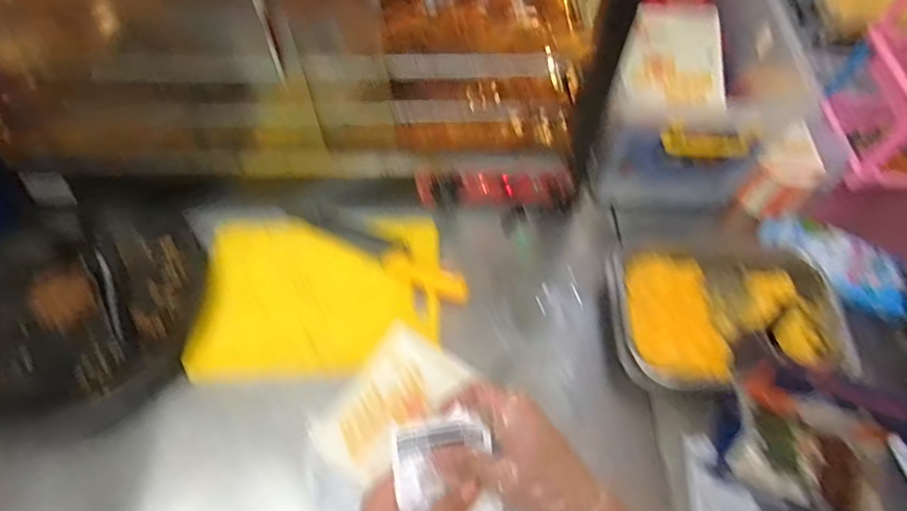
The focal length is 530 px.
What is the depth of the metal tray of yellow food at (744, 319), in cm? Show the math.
Endpoints: (613, 327), (841, 304)
True span ≈ 32.7 cm
Apparent span = √((841 − 613)² + (327 − 304)²) = 229 px
Distance from the camera = focal length × true span / apparent span = 530 × 32.7 / 229 = 75.7 cm
